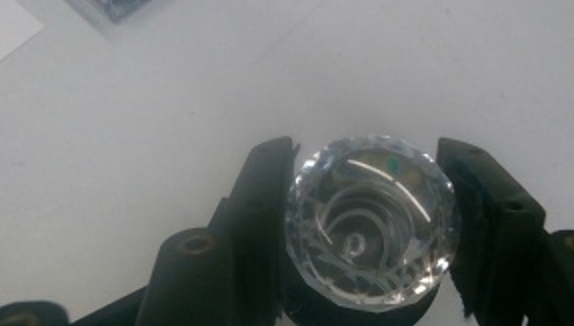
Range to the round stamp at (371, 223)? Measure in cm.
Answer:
8.8 centimeters
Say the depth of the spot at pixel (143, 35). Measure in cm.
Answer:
18.2 centimeters
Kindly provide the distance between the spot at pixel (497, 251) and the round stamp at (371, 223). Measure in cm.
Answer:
2.5 centimeters
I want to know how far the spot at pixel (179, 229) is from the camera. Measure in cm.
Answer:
15.6 centimeters
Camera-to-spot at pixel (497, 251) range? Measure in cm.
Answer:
7.5 centimeters
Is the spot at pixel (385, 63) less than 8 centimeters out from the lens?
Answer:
No
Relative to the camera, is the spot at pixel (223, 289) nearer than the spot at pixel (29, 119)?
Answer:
Yes
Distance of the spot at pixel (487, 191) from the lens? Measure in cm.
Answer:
7.8 centimeters
